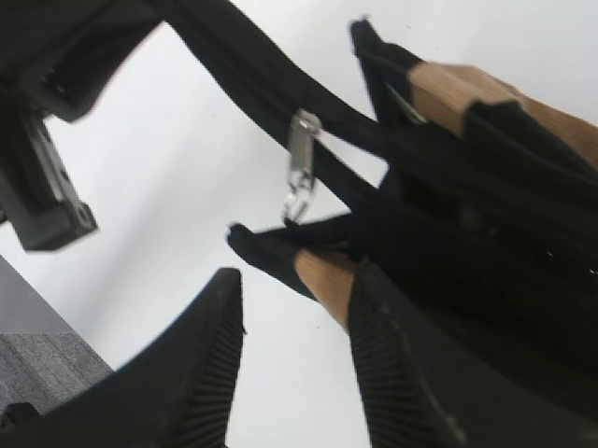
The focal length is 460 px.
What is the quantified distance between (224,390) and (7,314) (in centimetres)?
115.5

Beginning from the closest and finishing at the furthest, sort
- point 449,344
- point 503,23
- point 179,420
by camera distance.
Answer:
point 179,420 → point 449,344 → point 503,23

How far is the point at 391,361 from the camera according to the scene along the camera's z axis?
82mm

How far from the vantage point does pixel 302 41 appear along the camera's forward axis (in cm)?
42.5

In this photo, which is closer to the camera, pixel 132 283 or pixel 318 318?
pixel 318 318

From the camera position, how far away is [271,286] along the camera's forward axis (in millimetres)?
388

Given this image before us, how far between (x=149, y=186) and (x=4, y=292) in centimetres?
80.0

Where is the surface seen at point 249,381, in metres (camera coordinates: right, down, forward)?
(-0.042, 0.144, 0.379)

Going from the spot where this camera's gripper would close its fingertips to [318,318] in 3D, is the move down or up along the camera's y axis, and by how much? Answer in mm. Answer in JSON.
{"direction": "down", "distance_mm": 63}

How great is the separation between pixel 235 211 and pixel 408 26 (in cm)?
21.7

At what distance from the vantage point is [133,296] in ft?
1.50

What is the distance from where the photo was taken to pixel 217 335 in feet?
0.29

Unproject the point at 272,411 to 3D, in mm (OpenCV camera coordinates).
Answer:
(-23, 162, 365)

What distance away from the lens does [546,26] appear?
33.3 cm

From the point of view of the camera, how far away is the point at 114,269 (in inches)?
18.68

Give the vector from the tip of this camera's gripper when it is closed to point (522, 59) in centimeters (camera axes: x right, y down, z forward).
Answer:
(16.2, -13.3, 21.5)

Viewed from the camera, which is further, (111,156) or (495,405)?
(111,156)

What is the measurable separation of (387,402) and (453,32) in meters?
0.34

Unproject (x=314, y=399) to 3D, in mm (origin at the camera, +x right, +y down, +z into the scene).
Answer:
(10, 147, 352)

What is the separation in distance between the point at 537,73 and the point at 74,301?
1.582 feet

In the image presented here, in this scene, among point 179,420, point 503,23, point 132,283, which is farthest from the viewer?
point 132,283

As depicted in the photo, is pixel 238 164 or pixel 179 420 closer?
pixel 179 420

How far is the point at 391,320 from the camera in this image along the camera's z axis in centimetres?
8.9

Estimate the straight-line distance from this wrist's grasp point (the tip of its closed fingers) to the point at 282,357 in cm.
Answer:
26.7

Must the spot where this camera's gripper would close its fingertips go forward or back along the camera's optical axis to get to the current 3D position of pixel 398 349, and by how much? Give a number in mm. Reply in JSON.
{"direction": "back", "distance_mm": 42}

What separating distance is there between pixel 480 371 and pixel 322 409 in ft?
0.99

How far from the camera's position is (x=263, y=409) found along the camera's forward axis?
0.37m
